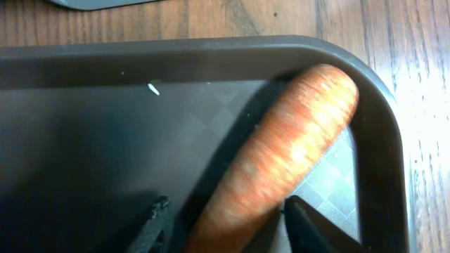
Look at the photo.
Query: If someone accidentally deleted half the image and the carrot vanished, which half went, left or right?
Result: Right.
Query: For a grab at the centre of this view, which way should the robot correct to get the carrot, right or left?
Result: Right.
